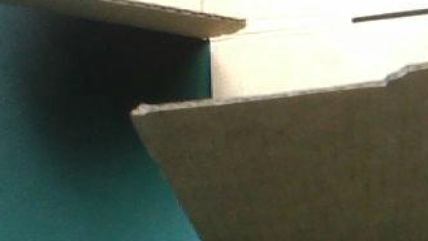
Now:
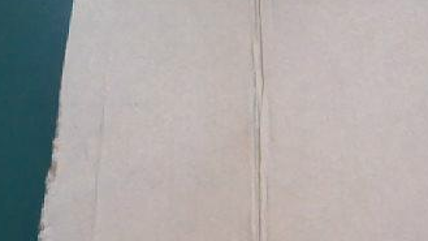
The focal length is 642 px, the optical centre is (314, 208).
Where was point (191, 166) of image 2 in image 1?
out of view
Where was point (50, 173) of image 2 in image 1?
out of view
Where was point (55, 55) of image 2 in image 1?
out of view
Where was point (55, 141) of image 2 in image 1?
out of view
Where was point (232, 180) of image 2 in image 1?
out of view
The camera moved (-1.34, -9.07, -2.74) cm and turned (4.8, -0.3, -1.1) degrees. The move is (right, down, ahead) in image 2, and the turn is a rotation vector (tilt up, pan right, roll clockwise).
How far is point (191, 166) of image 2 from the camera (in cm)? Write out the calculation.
In image 1: out of view, so can't triangulate
Estimated depth ≈ 33.6 cm
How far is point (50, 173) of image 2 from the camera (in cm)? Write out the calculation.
In image 1: out of view, so can't triangulate
Estimated depth ≈ 34.1 cm
